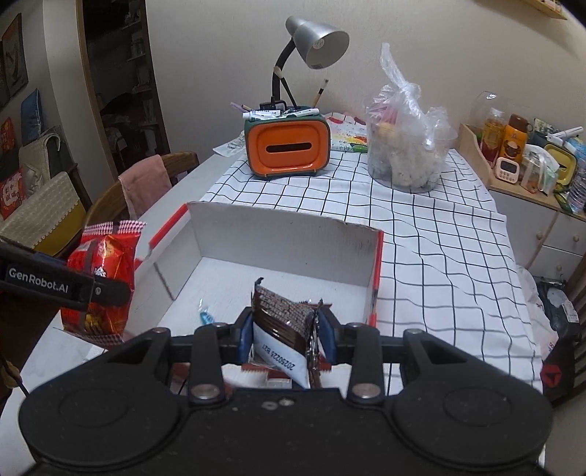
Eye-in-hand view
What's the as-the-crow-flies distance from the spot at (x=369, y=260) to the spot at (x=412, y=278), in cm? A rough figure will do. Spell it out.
ten centimetres
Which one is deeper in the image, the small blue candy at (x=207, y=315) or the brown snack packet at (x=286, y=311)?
the small blue candy
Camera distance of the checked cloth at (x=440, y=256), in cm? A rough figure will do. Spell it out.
forty-one centimetres
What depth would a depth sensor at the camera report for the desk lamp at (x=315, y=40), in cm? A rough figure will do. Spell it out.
fifty centimetres
